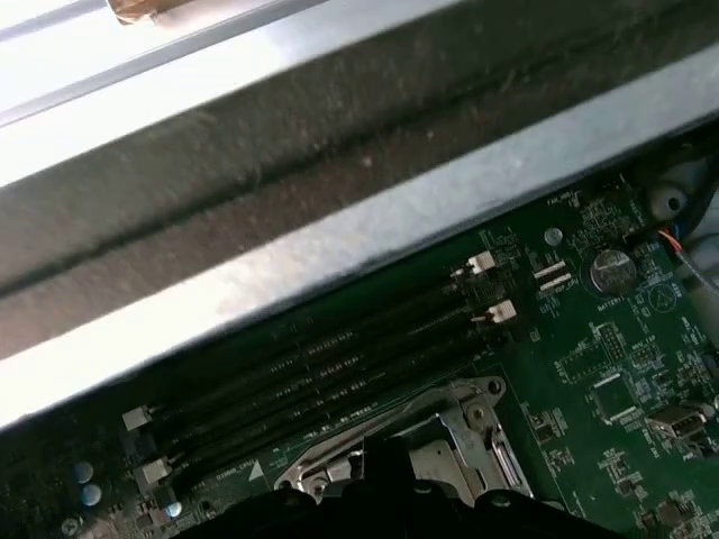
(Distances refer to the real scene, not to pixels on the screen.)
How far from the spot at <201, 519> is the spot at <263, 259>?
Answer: 7.0 inches
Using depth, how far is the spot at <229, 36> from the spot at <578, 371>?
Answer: 8.8 inches
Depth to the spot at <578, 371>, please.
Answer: 7.4 inches
